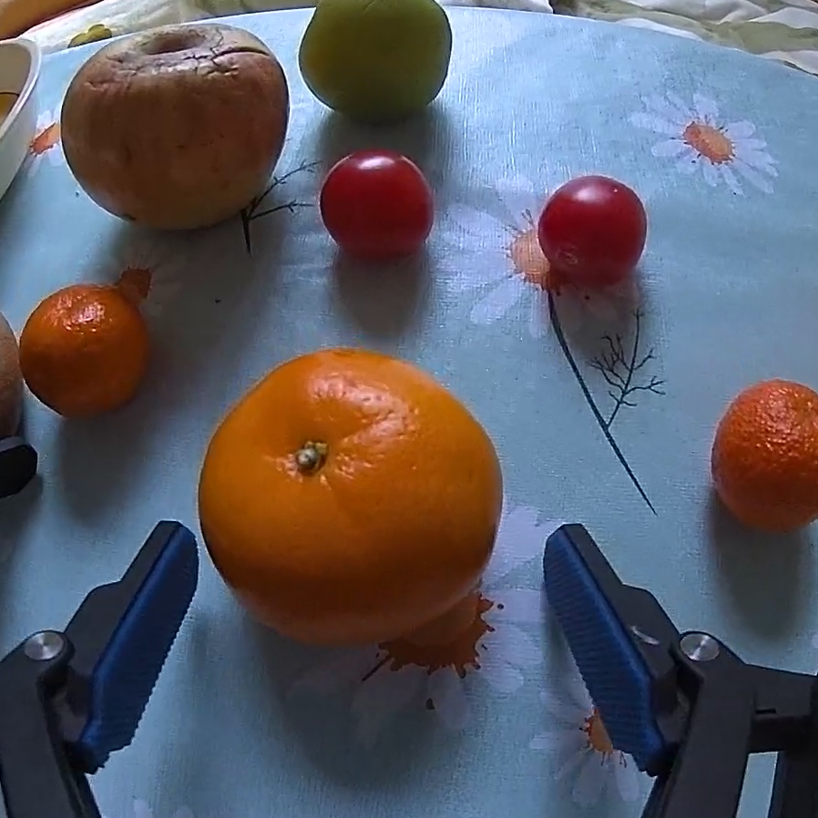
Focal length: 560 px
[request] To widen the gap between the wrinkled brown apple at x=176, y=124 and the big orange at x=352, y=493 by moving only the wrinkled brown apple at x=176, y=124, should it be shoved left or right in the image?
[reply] left
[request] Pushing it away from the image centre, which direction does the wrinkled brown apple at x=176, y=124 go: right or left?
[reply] left
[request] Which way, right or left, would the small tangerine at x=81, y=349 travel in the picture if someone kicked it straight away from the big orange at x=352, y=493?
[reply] left
